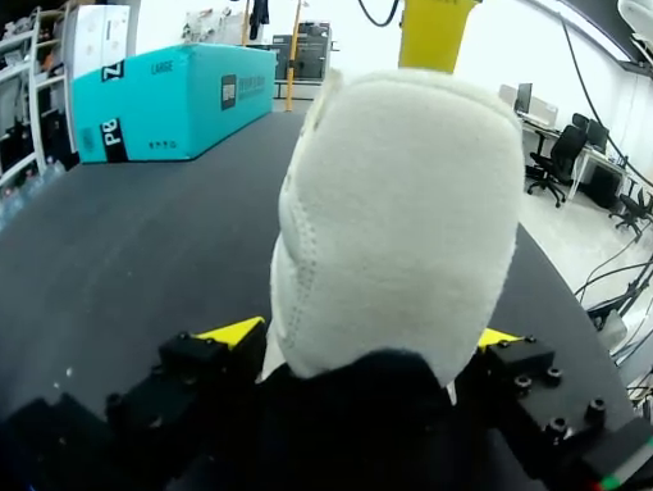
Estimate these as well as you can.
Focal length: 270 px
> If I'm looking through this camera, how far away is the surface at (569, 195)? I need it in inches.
93.5 in.
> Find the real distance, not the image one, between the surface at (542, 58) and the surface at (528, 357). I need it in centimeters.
408.6 cm.
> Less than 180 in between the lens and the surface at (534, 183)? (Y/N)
Y.
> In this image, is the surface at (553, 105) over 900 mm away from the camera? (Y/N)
Y.
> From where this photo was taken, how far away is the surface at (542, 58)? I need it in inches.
77.6 in.
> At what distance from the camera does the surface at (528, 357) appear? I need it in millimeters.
58 mm.
